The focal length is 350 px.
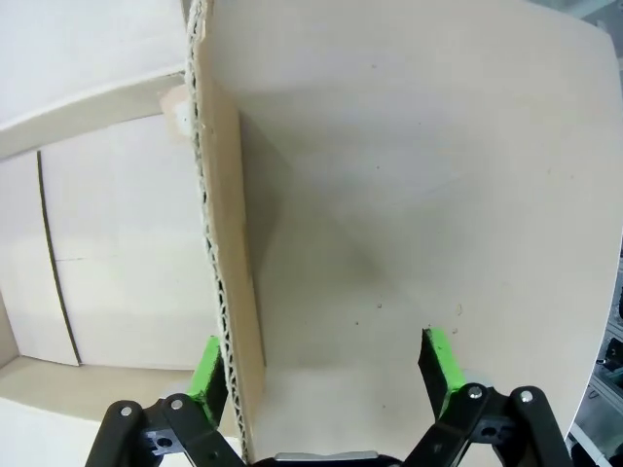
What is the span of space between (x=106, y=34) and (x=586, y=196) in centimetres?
43.2

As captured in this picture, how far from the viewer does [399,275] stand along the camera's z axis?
0.303 m

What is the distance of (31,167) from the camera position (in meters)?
0.283

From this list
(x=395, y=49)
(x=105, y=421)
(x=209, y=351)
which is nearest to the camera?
(x=105, y=421)

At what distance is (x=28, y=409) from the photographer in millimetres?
234

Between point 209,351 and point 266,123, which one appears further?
point 266,123

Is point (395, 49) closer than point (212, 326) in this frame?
Yes

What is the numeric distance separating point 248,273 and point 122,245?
0.127 meters

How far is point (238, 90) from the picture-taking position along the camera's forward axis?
27.5 cm

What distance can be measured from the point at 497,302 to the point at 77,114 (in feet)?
1.310

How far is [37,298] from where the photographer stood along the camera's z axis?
1.022 feet

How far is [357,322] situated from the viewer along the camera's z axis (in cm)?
31.2

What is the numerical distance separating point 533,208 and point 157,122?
1.161 feet

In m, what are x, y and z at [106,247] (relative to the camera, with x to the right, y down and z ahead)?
(-0.198, 0.006, 0.300)

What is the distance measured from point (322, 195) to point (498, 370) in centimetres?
26.1

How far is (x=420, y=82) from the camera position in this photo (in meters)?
0.270

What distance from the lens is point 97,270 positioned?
1.002 feet

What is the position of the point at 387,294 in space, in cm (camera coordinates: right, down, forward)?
(6.7, 4.7, 30.6)

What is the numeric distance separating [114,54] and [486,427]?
25.4 cm

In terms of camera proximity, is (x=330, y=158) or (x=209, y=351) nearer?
(x=209, y=351)

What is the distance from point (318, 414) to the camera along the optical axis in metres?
0.334

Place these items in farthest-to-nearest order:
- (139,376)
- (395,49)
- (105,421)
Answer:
(139,376)
(395,49)
(105,421)

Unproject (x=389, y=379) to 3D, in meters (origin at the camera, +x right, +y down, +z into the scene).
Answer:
(0.077, 0.136, 0.324)
